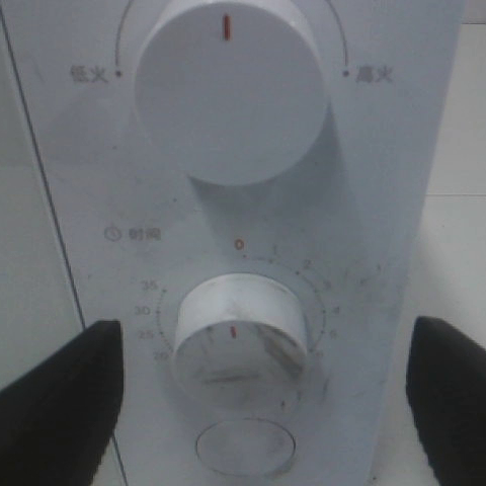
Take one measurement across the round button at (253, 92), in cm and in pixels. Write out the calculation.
True size ~ 3.6 cm
Endpoints: (135, 92), (325, 92)
Apparent size = 325 - 135 = 190 px
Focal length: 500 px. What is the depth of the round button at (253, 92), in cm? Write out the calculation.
Distance = focal length * true size / apparent size = 500 * 3.6 / 190 = 9.5 cm
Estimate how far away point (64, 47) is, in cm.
10.6
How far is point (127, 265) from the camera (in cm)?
13.6
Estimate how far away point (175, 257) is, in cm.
13.5
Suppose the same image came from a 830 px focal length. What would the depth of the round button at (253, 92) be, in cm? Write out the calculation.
Distance = focal length * true size / apparent size = 830 * 3.6 / 190 = 15.7 cm
